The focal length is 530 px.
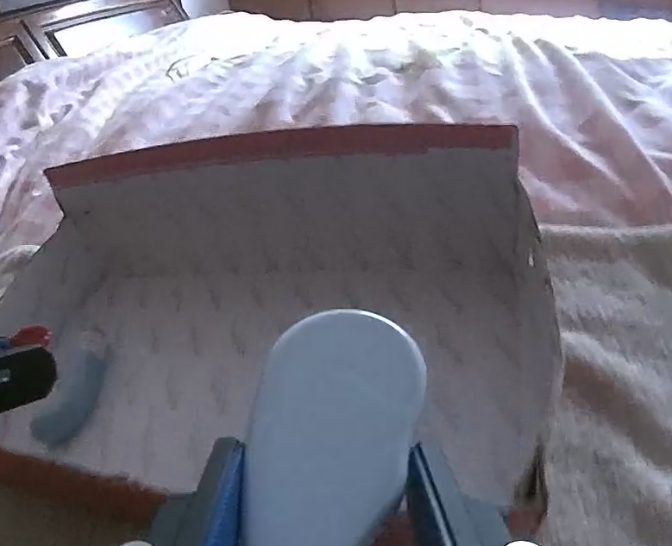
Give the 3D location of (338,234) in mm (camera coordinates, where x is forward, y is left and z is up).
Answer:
(286, -1, 21)

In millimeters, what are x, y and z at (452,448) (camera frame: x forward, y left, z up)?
(201, -47, -70)

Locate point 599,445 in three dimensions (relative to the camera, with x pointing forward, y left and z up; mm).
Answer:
(191, -110, -69)

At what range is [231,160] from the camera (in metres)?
0.267

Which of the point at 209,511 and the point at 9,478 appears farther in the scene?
the point at 9,478

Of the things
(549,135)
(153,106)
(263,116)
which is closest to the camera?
(549,135)

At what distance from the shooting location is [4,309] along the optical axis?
26.1 cm

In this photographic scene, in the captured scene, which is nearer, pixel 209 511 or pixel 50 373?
pixel 209 511

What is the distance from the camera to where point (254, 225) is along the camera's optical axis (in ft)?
0.964

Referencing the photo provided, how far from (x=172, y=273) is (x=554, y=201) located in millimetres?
255

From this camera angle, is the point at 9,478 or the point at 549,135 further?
the point at 549,135

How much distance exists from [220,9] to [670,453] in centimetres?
247.3

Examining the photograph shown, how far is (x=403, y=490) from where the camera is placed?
105 millimetres

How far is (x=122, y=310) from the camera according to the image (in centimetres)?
31.2

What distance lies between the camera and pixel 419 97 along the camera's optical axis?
46.3 cm

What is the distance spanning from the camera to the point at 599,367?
216 mm

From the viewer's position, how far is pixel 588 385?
0.213 metres

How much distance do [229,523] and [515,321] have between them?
19.2cm

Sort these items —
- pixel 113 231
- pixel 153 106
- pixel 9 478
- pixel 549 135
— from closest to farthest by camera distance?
pixel 9 478
pixel 113 231
pixel 549 135
pixel 153 106

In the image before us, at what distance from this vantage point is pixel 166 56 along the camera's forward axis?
0.931 meters

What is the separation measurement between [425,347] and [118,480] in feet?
0.493

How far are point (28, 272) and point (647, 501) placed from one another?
0.342 m

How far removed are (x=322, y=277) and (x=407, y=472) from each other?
7.80 inches
